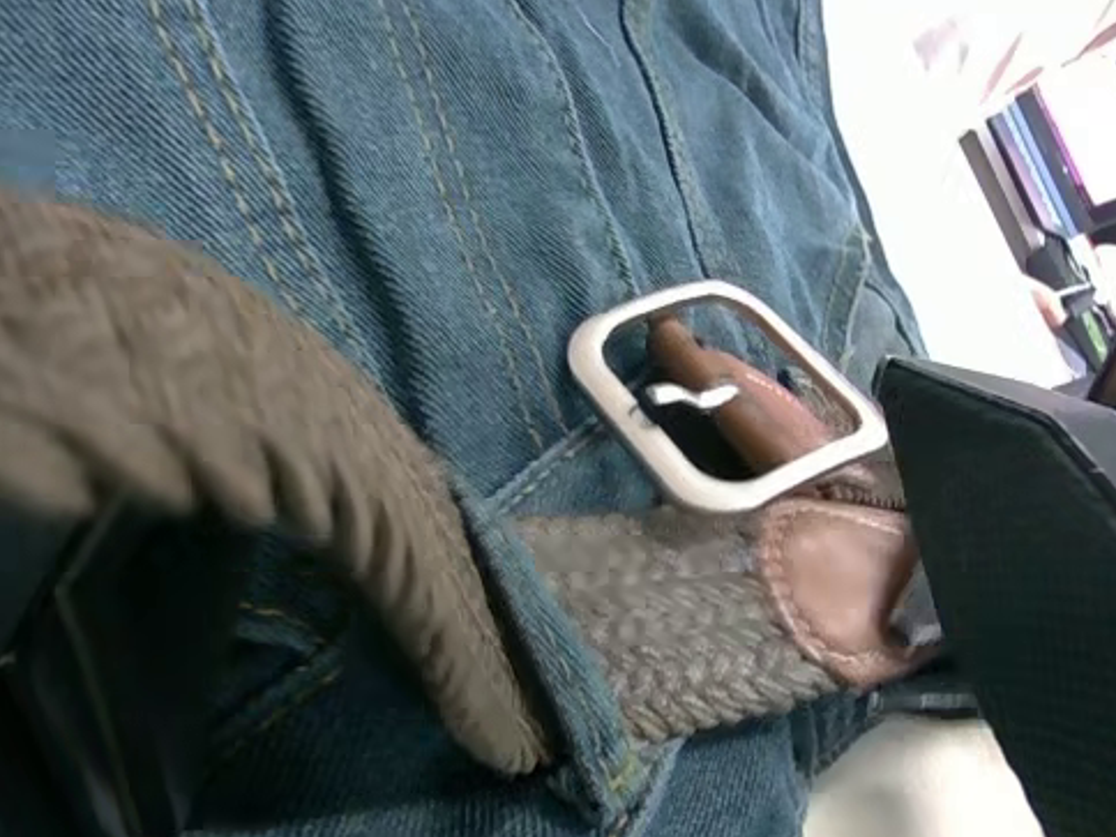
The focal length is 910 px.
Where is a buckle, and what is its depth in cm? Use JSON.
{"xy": [685, 485], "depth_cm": 14.1}
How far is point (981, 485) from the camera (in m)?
0.080
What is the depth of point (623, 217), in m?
0.195
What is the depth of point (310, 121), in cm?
13.6
